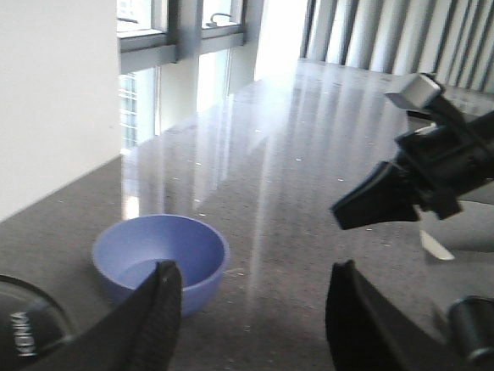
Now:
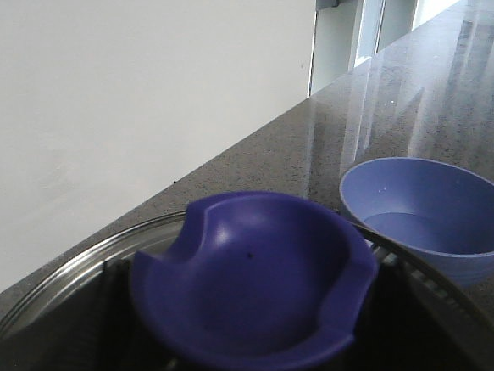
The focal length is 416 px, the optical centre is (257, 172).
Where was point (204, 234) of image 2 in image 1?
out of view
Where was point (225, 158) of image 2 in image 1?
[21, 215]
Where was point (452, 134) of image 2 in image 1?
[234, 186]
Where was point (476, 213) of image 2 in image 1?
[210, 253]
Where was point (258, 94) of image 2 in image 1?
[61, 155]
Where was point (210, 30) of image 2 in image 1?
out of view
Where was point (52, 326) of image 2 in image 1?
on the gripper
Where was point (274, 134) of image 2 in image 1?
[78, 190]
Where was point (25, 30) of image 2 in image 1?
out of view
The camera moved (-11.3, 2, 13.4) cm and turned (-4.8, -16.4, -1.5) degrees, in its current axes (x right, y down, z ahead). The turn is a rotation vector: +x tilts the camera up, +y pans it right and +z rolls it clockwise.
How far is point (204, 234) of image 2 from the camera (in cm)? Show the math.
Match in image 1: out of view, so can't triangulate
Estimated depth ≈ 11.3 cm
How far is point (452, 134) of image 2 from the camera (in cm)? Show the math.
Match in image 1: (234, 186)
Lens distortion: small
Without the rotation = (234, 186) rotated by (4.8, 16.4, 1.5) degrees = (355, 152)
Shift in x = 355 - 452 = -97 px
Pixels from centre = 355 - 257 = 98 px
Depth = (focal length * move right - pixels from centre * move ahead) / shift = (416 * (-11.3) - 98 * 13.4) / (-97) = (-4700.8 - 1313.2) / (-97) = -6014 / (-97) = 62.0 cm
